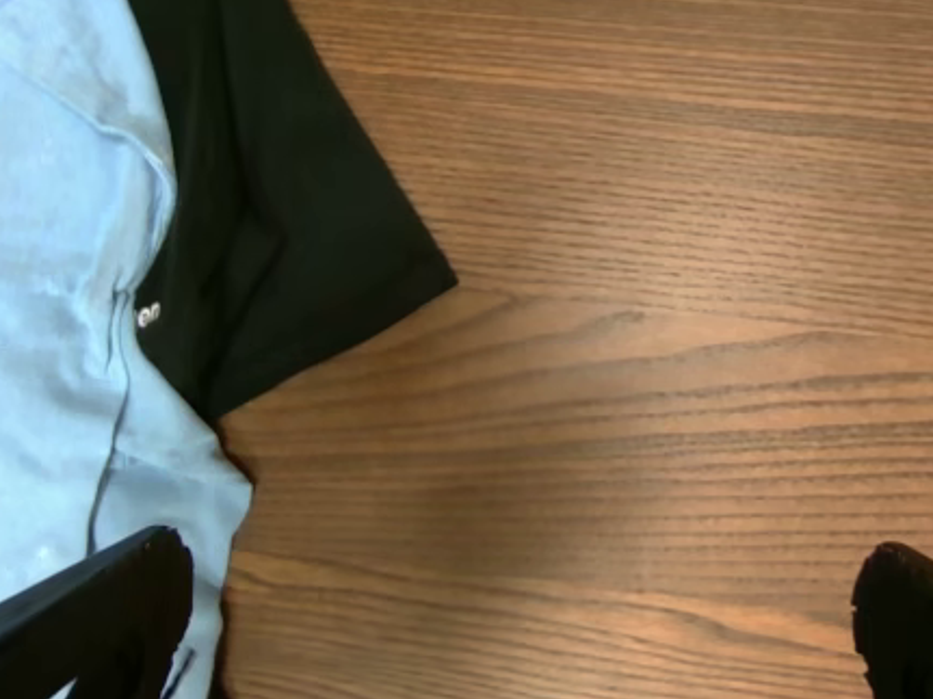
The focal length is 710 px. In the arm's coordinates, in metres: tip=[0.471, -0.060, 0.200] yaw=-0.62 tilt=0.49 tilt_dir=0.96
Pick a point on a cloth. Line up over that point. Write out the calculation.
Cloth: at (301, 262)
Going straight down, the gripper lands at: (528, 415)
Gap right in the image ~ -0.097 m
Gap up in the image ~ 0.063 m
Image right, in the arm's axes = (cos(yaw), sin(yaw)) = (cos(-0.62), sin(-0.62)) = (0.814, -0.581)
Image up, in the arm's axes = (-sin(yaw), cos(yaw)) = (0.581, 0.814)
Move = gap right * image right + gap up * image up = -0.097 * (0.814, -0.581) + 0.063 * (0.581, 0.814) = (-0.042, 0.108) m
Target = tip + move = (0.471, -0.060) + (-0.042, 0.108) = (0.429, 0.048) m
Length of the move = sqrt((-0.042)**2 + 0.108**2) = 0.116 m
Lined up before moving (within 0.02 m)? 0.116 >= 0.02, so no
